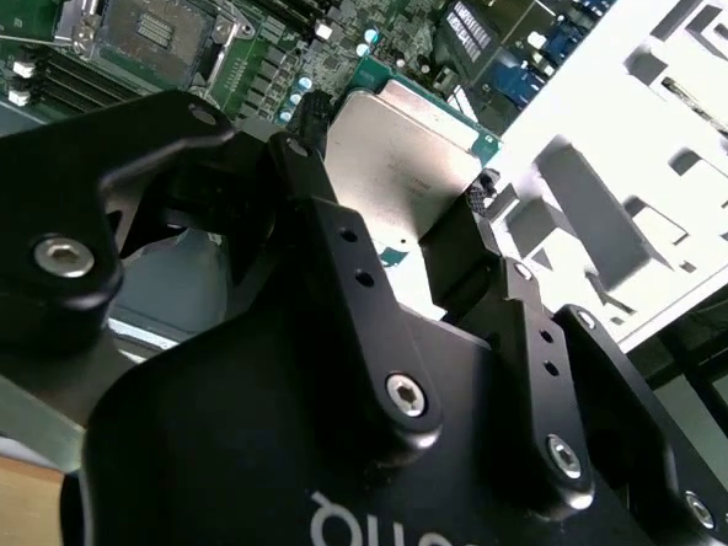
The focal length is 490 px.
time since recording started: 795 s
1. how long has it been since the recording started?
it's been 795 seconds since the recording started.
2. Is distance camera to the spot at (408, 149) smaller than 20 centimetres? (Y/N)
Y.
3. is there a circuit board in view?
yes, there is
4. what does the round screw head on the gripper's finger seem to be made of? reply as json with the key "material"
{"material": "metal"}
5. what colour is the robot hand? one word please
black
